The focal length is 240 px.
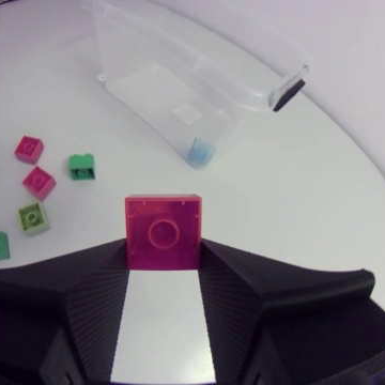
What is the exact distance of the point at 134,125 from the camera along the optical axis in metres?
0.358

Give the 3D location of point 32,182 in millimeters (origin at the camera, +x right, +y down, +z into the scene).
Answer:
(-200, -11, 259)

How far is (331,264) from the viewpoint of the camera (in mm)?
346

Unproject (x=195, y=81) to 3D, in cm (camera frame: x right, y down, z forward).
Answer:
(0.4, -11.0, 22.5)

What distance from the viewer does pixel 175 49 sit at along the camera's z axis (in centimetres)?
19.8

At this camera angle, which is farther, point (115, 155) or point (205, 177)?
point (205, 177)

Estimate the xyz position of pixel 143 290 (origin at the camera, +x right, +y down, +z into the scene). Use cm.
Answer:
(-5.4, 11.5, 26.4)

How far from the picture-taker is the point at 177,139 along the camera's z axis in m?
0.331

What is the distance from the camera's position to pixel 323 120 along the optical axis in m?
0.512

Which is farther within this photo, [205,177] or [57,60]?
[57,60]

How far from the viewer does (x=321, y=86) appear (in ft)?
1.654

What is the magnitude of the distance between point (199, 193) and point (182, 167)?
0.045 metres

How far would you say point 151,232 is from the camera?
0.315 feet

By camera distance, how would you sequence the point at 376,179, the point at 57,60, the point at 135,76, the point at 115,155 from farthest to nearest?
the point at 376,179, the point at 57,60, the point at 115,155, the point at 135,76

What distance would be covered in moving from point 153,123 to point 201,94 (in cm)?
13.6

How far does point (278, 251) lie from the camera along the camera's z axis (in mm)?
330

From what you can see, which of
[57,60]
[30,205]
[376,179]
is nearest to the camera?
[30,205]

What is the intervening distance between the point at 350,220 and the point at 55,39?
0.740m

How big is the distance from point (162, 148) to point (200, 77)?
16.2 centimetres

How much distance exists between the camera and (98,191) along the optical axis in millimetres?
299

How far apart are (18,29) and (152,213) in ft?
2.291

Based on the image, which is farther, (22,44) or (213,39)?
(22,44)

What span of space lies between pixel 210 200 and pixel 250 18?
0.908 ft
